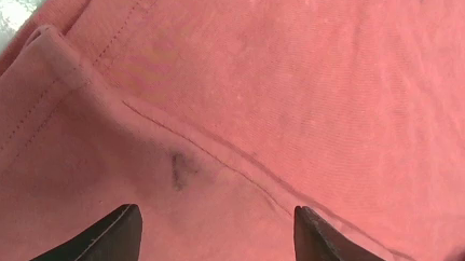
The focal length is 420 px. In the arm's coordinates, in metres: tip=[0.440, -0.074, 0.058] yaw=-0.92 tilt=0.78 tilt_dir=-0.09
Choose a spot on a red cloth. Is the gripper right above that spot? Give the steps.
Red cloth: at (261, 49)
Spot straight below the gripper: (167, 179)
Gap right in the image: about 0.054 m
Gap up in the image: about 0.052 m
Image right, in the arm's axes = (cos(yaw), sin(yaw)) = (cos(-0.92), sin(-0.92)) = (0.606, -0.796)
Image up, in the arm's axes = (-sin(yaw), cos(yaw)) = (0.796, 0.606)
Move = gap right * image right + gap up * image up = 0.054 * (0.606, -0.796) + 0.052 * (0.796, 0.606) = (0.074, -0.011) m
New position = tip + move = (0.440, -0.074) + (0.074, -0.011) = (0.514, -0.085) m
Distance to move = sqrt(0.074^2 + (-0.011)^2) = 0.075 m
Lined up (within 0.02 m)? 0.075 >= 0.02, so no
